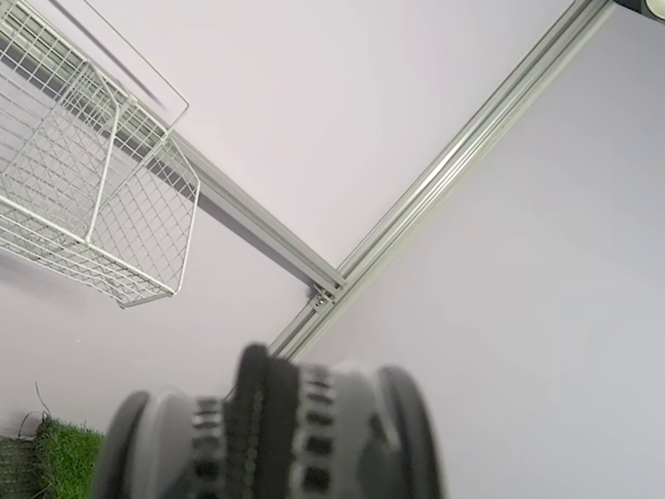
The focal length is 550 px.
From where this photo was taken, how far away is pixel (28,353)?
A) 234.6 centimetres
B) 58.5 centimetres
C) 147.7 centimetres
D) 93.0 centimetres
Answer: B
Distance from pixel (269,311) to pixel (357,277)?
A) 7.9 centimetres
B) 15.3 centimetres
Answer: B
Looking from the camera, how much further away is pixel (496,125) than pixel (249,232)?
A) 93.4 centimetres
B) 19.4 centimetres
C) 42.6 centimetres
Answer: B
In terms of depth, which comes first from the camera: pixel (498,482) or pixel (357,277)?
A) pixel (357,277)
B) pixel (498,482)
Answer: B
